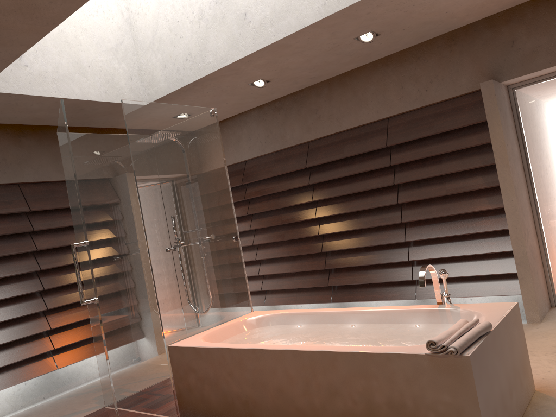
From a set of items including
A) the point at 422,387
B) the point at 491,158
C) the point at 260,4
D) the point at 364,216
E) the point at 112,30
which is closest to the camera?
the point at 422,387

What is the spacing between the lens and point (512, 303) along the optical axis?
2.67 meters

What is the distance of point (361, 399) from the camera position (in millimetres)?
2335

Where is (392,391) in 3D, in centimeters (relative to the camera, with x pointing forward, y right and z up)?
(223, 53, -85)

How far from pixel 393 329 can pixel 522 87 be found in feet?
8.78

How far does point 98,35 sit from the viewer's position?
430 centimetres

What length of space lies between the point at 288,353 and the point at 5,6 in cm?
230

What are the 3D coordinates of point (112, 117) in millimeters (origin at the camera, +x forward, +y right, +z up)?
(4790, -1645, 905)

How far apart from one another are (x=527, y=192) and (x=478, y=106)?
2.87ft

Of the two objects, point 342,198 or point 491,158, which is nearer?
point 491,158

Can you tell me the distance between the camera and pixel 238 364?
9.30 ft

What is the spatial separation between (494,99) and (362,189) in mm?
1515

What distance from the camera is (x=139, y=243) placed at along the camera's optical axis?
425cm

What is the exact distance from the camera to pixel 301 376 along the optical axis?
2.55 m

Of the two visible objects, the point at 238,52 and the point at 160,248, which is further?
the point at 238,52

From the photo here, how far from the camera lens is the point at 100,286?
3.90 meters

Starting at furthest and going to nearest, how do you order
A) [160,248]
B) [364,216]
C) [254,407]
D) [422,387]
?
[364,216] → [160,248] → [254,407] → [422,387]

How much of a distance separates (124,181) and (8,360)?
1.87 m

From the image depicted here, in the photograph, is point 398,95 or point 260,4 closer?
point 260,4

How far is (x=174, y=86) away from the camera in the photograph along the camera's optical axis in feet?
14.1

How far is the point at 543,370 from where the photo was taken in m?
2.93

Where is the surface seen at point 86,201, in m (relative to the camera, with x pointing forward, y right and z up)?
(3.92, -1.56, 0.06)

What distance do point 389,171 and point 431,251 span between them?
0.88 meters
